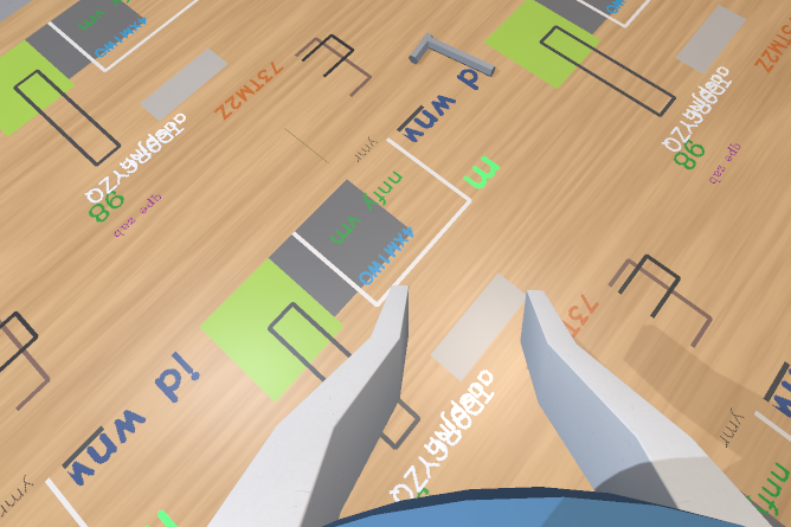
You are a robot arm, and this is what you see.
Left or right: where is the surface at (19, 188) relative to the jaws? Left.
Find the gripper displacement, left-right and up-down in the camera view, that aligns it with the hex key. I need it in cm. Left 0.3cm, up 8.6cm.
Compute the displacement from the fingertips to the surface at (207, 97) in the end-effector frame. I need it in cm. Left 15.7cm, up 6.0cm, forward 17.0cm.
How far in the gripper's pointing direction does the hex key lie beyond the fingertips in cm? About 18.1cm.
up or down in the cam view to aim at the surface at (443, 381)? Down.
